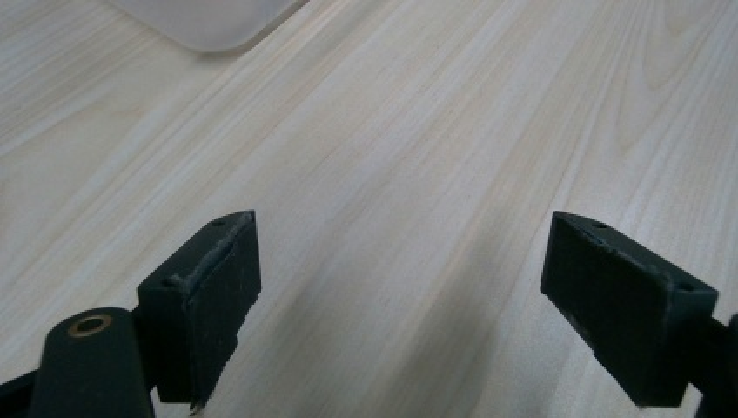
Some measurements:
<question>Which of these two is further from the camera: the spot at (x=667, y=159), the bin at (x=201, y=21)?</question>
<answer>the bin at (x=201, y=21)</answer>
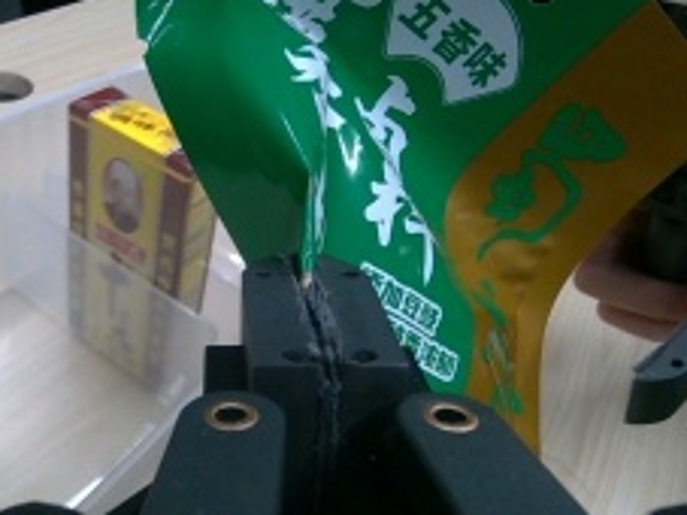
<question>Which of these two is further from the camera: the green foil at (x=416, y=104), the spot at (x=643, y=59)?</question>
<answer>the green foil at (x=416, y=104)</answer>
